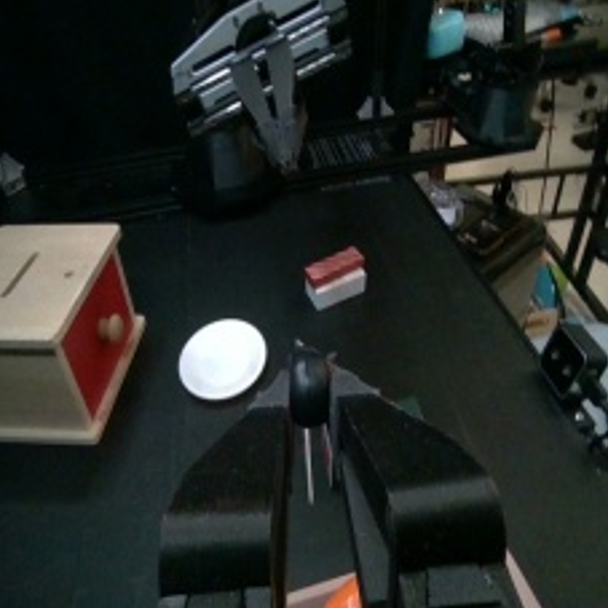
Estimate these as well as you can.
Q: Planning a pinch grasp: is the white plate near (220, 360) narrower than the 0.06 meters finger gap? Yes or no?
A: No
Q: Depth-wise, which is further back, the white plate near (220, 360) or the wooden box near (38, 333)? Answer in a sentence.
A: Given the white plate near (220, 360) and the wooden box near (38, 333), the farther one from the lens is the white plate.
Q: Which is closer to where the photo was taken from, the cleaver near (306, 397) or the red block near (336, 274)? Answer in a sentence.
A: In the depth comparison of the cleaver near (306, 397) and the red block near (336, 274), the closer one is the cleaver.
